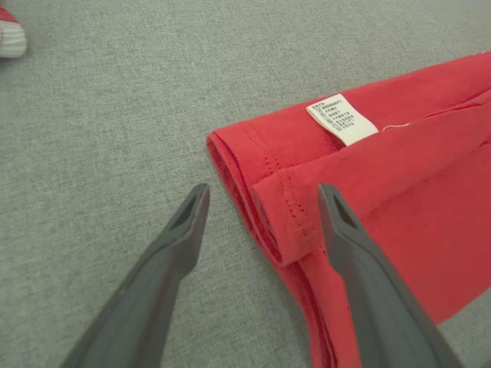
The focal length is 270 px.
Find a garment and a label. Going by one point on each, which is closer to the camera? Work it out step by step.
Garment: pixel (480, 172), depth ≈ 16.2 cm
Label: pixel (332, 111), depth ≈ 13.9 cm
Comparison: 13.9 < 16.2
Closer to the camera: label
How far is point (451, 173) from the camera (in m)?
0.156
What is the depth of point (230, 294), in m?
0.109
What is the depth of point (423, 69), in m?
0.187
